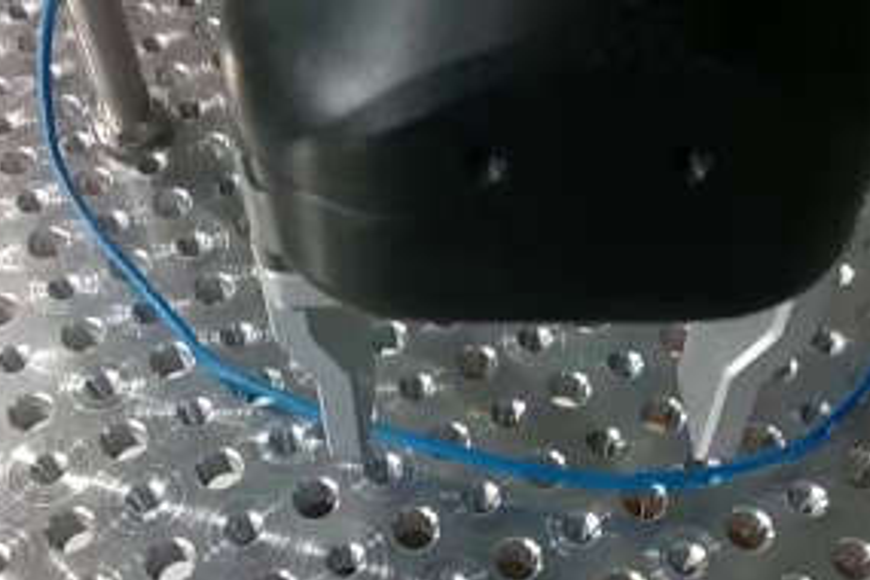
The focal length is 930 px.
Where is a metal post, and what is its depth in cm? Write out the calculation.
Position in the image: (135, 114)
Opposite edges: (92, 79), (137, 61)
Span in the image = sqrt((137 - 92)^2 + (79 - 61)^2) = 48 px
Real span: about 1.1 cm
Depth = focal length * real span / span in the image = 930 * 1.1 / 48 = 21.3 cm
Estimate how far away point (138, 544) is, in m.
0.173
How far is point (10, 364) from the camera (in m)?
0.193
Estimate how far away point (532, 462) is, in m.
0.184
